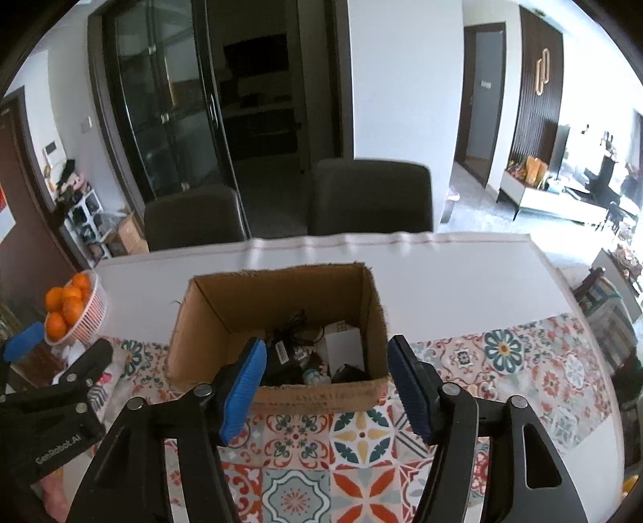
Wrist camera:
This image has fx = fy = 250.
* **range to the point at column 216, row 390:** 8 cm.
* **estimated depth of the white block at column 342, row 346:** 33 cm.
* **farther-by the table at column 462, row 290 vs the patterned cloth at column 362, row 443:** 17 cm.
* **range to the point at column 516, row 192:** 177 cm.
